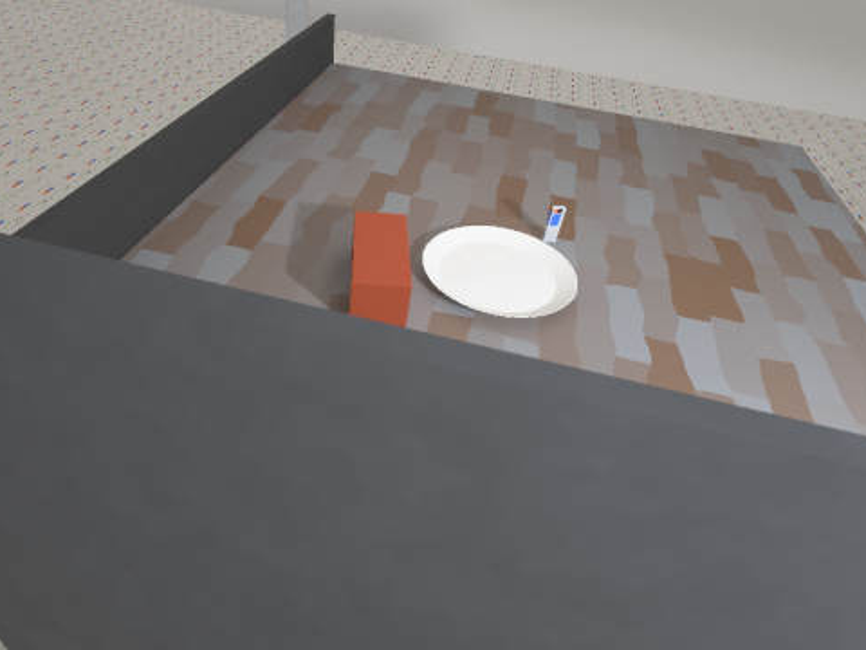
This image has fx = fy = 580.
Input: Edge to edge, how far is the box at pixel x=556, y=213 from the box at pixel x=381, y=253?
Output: 23.8 cm.
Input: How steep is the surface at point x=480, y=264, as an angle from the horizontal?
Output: 0 degrees.
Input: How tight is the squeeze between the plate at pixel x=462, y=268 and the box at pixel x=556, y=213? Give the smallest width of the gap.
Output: 2.4 cm.
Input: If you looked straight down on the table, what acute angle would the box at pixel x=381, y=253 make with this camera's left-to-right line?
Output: 86 degrees.
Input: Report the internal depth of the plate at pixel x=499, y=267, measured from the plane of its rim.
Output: 1.4 cm.
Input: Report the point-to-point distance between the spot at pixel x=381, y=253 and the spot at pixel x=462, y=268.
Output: 15.9 cm.
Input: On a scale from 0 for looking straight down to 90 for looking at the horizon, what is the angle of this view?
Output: 50 degrees.
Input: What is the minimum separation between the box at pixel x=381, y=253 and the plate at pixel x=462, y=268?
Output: 2.8 cm.
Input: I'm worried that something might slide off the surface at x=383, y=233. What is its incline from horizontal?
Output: 0 degrees.
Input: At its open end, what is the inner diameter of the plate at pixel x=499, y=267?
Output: 22.1 cm.
